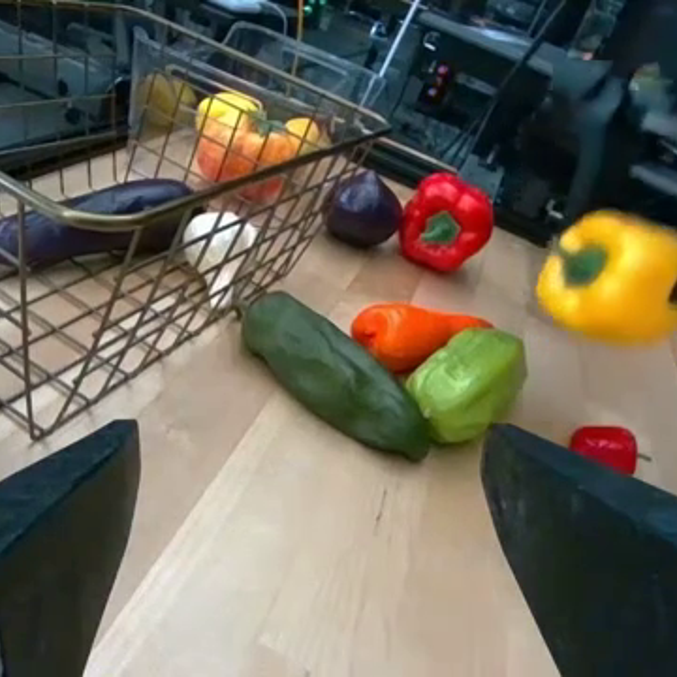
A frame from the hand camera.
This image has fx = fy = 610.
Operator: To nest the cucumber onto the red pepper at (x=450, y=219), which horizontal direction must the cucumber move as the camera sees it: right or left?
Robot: Right
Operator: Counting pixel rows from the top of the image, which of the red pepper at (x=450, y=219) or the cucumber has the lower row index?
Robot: The red pepper
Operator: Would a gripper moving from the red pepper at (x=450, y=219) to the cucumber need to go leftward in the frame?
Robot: Yes
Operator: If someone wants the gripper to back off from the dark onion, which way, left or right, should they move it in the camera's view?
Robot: Left
